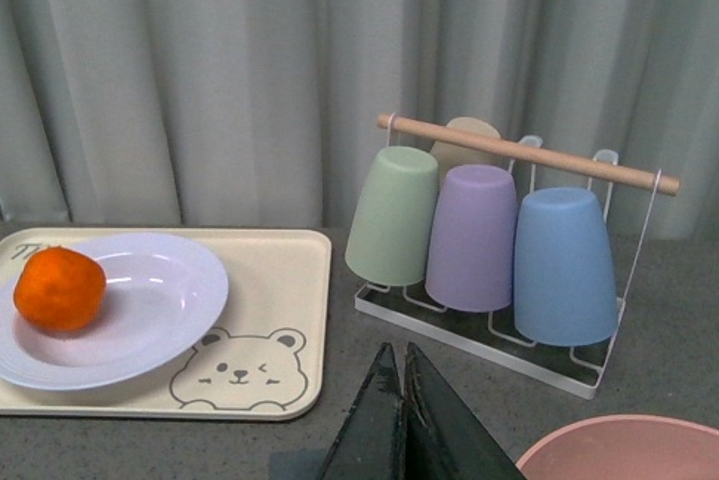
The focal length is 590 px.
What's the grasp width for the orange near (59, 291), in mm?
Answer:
Approx. 71mm.
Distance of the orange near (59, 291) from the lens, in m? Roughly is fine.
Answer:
Approx. 0.51m.
